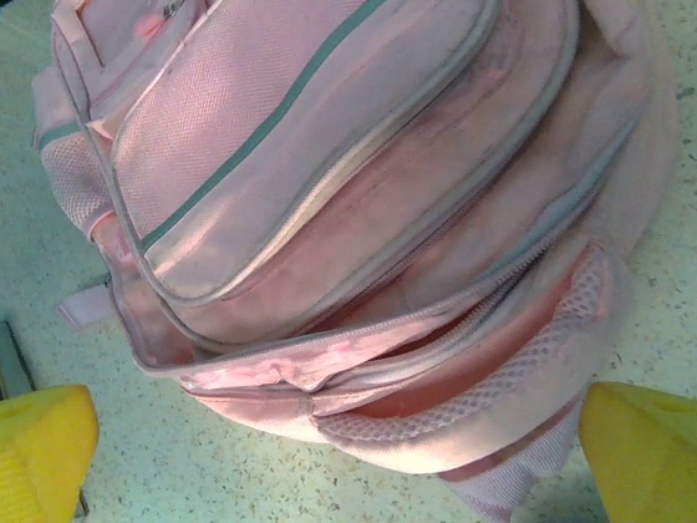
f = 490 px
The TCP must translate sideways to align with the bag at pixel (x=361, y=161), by 1.0 cm right.
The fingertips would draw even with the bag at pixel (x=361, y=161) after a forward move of 10.7 cm.
